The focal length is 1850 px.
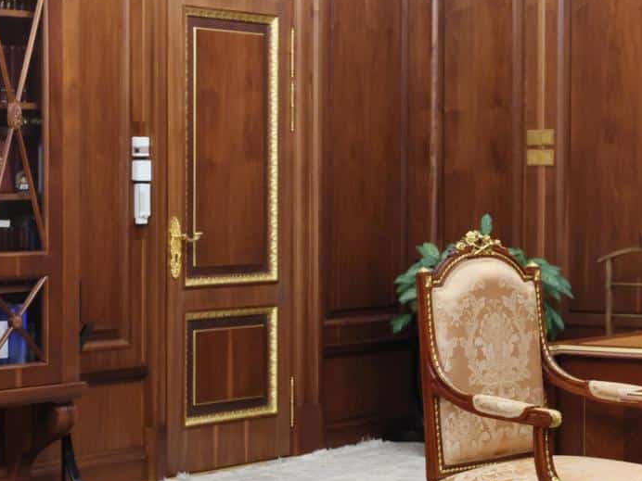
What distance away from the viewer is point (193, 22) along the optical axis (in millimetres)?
7743

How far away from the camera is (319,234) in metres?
8.39

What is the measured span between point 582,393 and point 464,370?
362mm

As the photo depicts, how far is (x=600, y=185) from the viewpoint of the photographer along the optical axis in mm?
8566

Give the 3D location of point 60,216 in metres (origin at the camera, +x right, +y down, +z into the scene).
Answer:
(-0.92, -0.09, 6.52)

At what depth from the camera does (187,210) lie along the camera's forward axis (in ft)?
25.5

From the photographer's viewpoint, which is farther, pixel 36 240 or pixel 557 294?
pixel 557 294

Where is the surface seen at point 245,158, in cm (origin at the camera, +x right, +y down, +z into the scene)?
(-33, -35, 803)

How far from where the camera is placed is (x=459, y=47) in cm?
895

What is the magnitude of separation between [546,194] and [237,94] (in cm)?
165

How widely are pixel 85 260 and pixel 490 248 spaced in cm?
229

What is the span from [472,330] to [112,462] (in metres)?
2.51

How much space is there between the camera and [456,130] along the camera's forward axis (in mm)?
8957

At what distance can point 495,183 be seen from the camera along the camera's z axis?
8.87 metres

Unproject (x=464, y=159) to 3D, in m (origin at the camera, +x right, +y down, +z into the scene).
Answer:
(0.69, -0.39, 8.95)

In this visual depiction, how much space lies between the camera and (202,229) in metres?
7.83

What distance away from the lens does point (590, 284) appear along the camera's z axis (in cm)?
859

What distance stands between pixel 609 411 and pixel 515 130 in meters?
3.36

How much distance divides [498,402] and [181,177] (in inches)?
114

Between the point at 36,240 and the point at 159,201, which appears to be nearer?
the point at 36,240

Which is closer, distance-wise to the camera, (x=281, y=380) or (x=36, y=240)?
(x=36, y=240)
